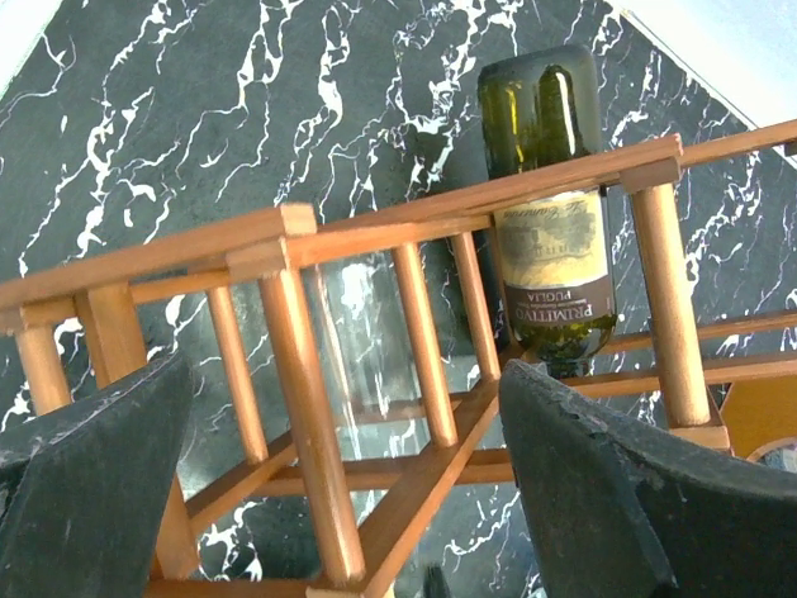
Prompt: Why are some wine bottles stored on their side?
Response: Lying flat keeps a natural cork moist so it doesn't dry out and let air in.

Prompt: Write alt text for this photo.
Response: A robot gripper reaches over a wooden rack beside a wine bottle on a dark marbled surface.

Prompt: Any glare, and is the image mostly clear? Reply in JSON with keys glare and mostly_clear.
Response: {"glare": true, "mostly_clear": true}

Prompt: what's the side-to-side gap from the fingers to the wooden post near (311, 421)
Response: left by 0.3 inches

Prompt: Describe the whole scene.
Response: A wooden rack with round posts stands on a dark green surface with white veins. A green glass bottle with a cream and brown label lies in it, and a clear, see-through object is visible behind the posts. Two dark gripper fingers come in from the bottom of the view.

